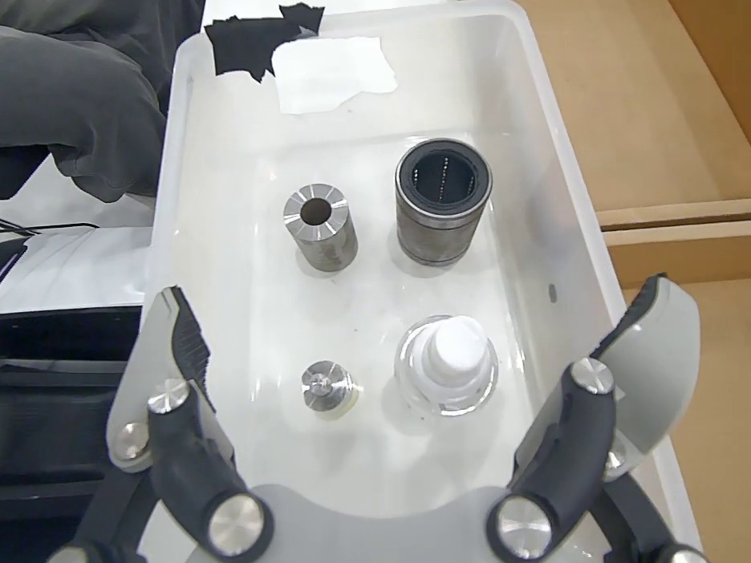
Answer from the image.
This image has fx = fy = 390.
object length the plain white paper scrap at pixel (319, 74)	71 mm
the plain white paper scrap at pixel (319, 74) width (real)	44 mm
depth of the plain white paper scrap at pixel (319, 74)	240 mm
